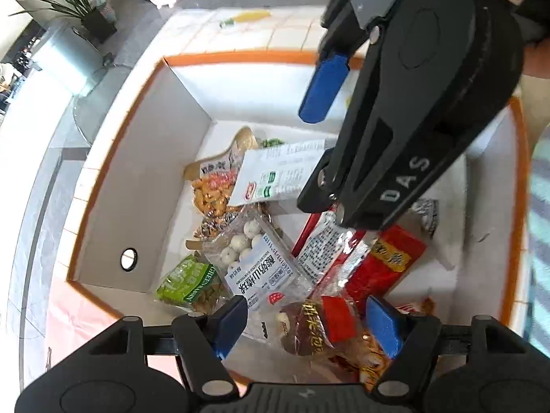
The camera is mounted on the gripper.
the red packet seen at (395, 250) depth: 19.0 cm
